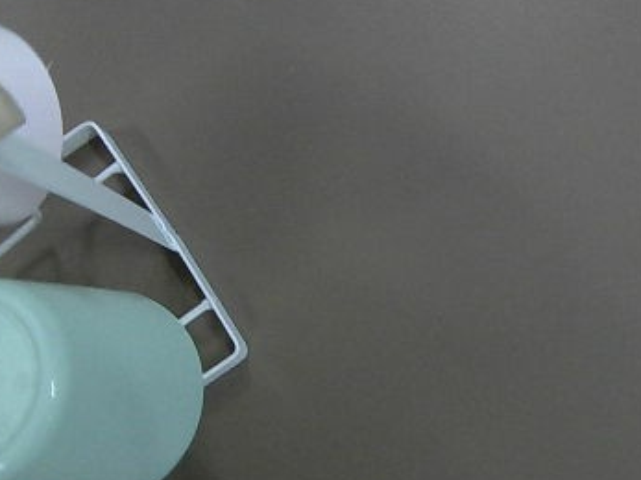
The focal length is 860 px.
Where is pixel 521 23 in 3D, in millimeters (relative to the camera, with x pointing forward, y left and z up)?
(407, -97, 105)

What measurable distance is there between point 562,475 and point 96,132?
0.264 metres

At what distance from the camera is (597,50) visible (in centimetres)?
39.8

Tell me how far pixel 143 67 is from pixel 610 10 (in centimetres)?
23.0

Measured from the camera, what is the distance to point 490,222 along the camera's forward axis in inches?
15.43

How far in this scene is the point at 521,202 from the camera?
1.283 ft

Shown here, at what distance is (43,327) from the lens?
24.9 cm

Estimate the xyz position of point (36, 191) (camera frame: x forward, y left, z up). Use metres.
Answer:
(0.336, 0.106, 0.018)

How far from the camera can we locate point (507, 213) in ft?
1.284

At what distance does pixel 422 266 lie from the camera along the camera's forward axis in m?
0.393

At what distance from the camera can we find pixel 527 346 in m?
0.378

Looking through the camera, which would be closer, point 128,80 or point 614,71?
point 614,71

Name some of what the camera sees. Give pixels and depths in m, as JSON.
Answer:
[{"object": "green cup", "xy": [37, 390], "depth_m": 0.244}]

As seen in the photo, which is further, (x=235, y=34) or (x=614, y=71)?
(x=235, y=34)

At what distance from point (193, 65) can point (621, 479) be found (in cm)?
27.9

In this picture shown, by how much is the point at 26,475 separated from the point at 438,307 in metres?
0.197

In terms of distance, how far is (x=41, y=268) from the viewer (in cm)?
42.5
